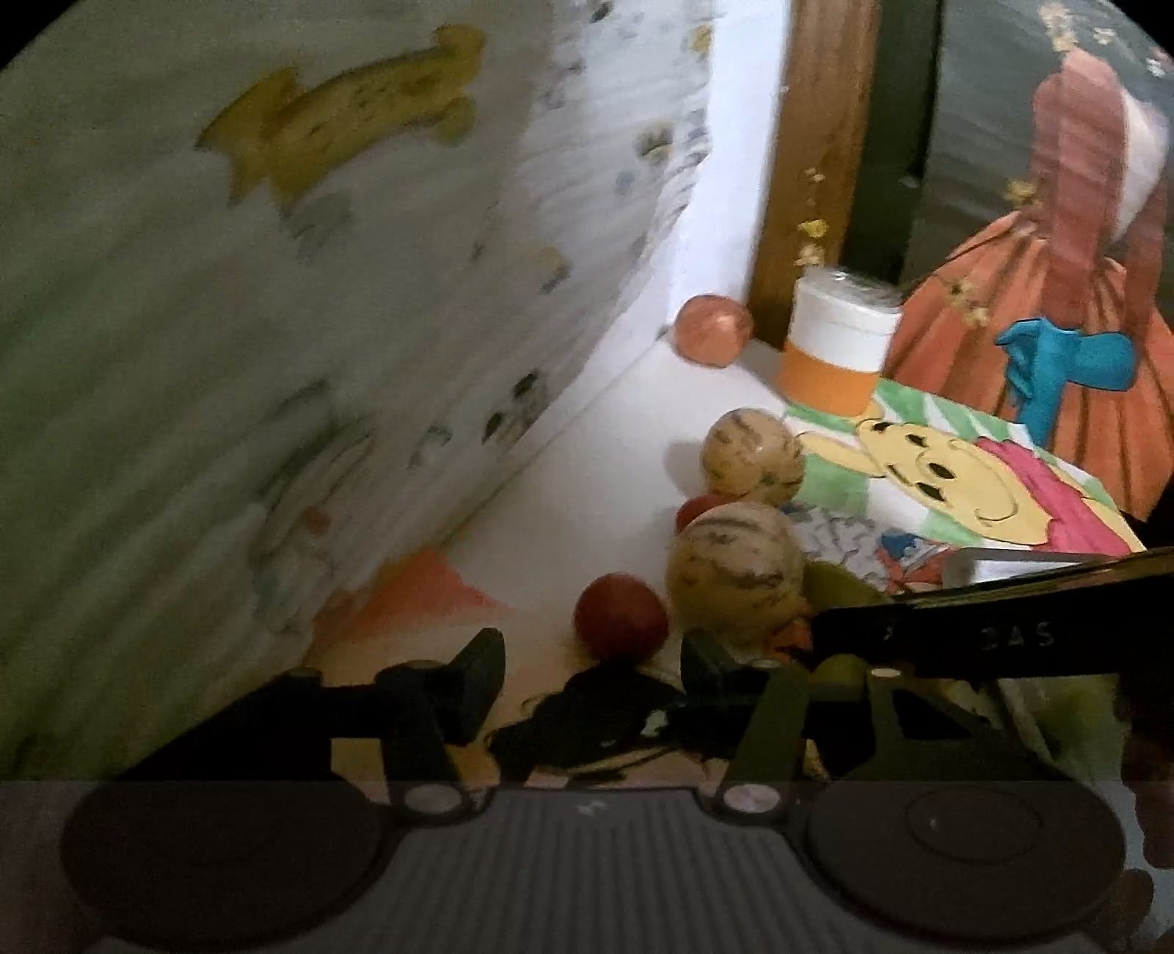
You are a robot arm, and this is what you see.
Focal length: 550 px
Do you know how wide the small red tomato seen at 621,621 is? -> 28mm
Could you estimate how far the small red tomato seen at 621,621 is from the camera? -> 173mm
